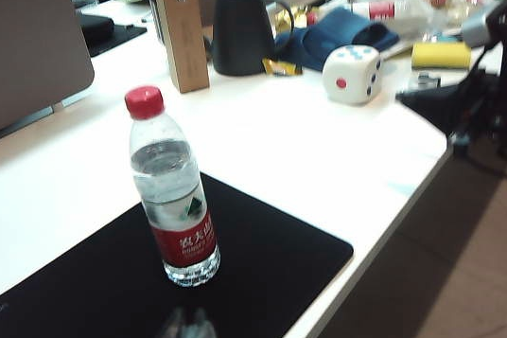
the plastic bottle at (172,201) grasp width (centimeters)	5.9
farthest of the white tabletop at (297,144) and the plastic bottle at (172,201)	white tabletop
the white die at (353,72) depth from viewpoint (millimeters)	725
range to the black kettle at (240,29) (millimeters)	889
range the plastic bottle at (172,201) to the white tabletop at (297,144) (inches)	13.2
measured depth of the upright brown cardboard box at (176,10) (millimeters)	812
